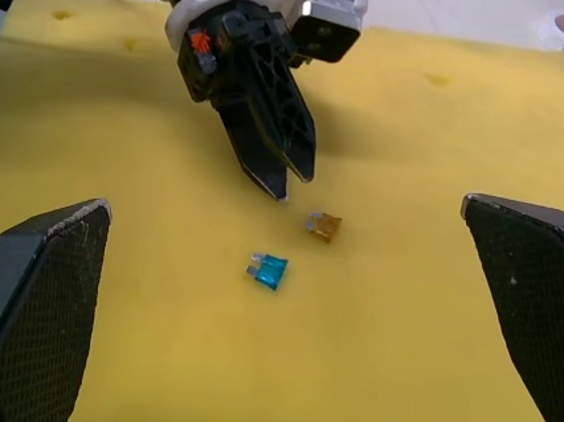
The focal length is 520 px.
Query: What's the depth of the spot at 367,216 in this frame (millimetres)? A rough figure will do.
Result: 312 millimeters
Query: What's the depth of the spot at 195,45 in this frame (millimetres)? A rough figure will do.
Result: 271 millimeters
Query: What's the depth of the spot at 338,267 in this frame (millimetres)? A rough figure will do.
Result: 284 millimeters
Query: What's the depth of the spot at 543,262 in this frame (millimetres)? A rough figure will do.
Result: 81 millimeters
Query: What's the depth of the spot at 58,286 in this frame (millimetres)? A rough figure will do.
Result: 75 millimeters
Query: What's the depth of the spot at 35,382 in this frame (millimetres)? A rough figure will do.
Result: 68 millimeters
Query: From this vantage point, how far off is the spot at 208,347 (millimetres)? A rough figure will do.
Result: 239 millimeters
Query: Can you measure the spot at 208,347 to the spot at 58,286 (millimetres)? A rough figure will do.
Result: 171 millimeters
